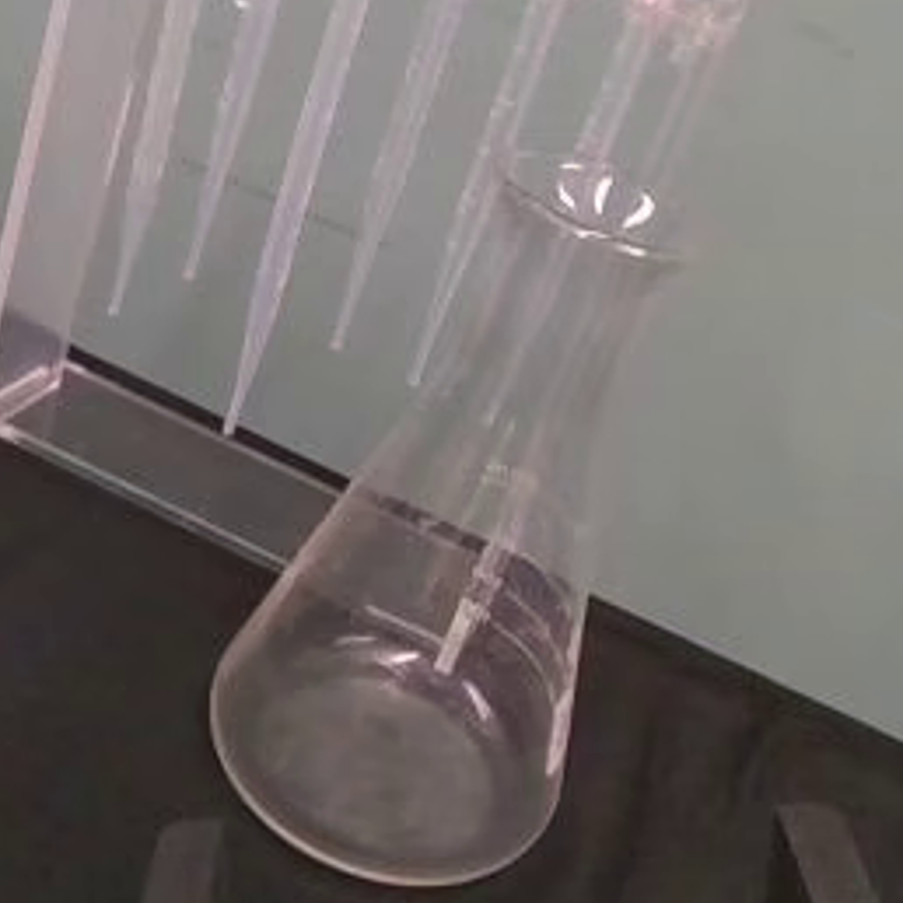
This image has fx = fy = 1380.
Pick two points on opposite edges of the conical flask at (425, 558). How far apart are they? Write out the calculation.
Physical size ~ 15.8 cm
Opposite edges: (357, 872), (513, 157)
Size in pixels = sqrt((513 - 357)**2 + (872 - 157)**2) = 732 px
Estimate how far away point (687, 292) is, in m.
0.640
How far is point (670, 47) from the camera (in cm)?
32.2
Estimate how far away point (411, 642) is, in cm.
33.8
